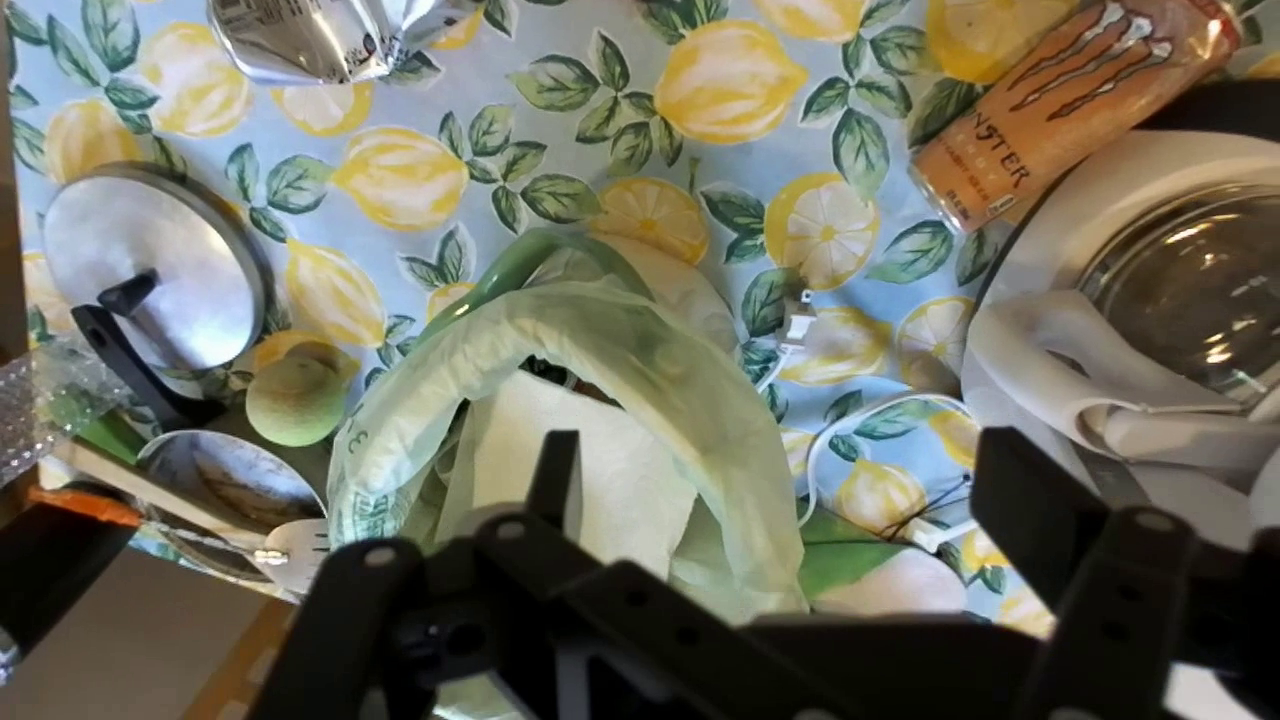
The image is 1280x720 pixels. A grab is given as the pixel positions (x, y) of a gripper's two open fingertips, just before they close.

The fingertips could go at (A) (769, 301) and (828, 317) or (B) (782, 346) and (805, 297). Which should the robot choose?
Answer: A

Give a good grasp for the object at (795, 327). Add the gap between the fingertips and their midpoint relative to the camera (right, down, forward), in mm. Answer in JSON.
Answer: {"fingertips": [[765, 317], [823, 328]], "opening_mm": 41, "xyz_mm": [103, -30, 506]}

